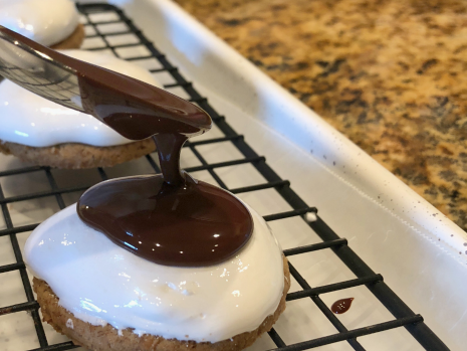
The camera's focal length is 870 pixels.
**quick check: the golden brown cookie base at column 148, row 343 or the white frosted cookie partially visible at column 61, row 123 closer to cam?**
The golden brown cookie base.

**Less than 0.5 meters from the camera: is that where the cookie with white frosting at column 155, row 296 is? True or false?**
True.

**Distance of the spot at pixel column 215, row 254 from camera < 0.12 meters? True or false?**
False.

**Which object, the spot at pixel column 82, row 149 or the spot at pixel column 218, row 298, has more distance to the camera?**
The spot at pixel column 82, row 149.

